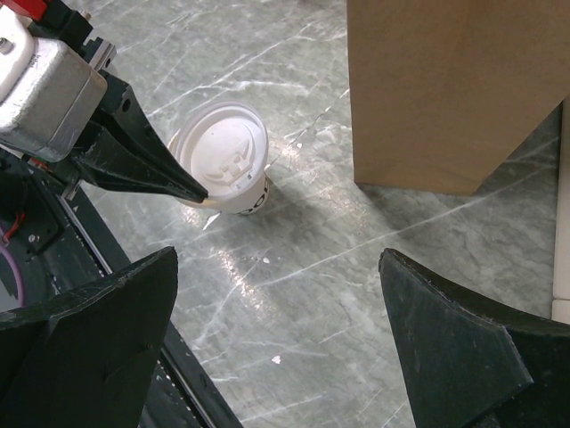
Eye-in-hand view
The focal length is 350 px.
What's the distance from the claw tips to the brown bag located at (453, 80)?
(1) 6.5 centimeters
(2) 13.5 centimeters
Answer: (2) 13.5 centimeters
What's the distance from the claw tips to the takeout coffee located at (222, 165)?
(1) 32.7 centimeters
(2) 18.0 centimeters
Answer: (2) 18.0 centimeters
